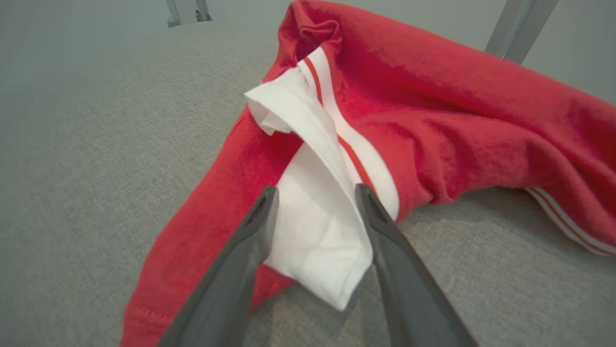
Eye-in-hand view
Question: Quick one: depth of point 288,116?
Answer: 11 centimeters

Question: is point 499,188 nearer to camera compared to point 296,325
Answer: No

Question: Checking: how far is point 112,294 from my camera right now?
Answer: 11 centimeters

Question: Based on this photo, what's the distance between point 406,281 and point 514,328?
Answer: 8 centimeters

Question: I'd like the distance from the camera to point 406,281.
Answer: 7 centimeters

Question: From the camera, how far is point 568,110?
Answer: 10 centimeters

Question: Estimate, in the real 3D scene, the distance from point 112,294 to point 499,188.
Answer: 23 centimeters

